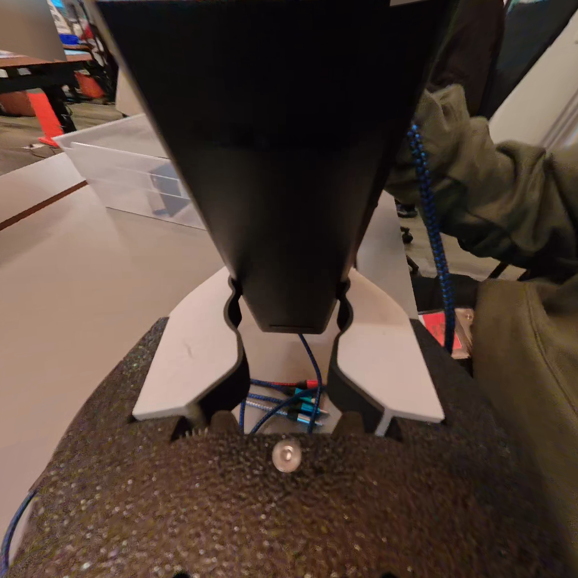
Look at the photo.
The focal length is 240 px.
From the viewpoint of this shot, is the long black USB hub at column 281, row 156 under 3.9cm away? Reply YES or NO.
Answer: NO
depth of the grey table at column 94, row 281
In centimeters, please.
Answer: That's 29.1cm.
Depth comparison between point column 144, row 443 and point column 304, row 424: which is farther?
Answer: point column 304, row 424
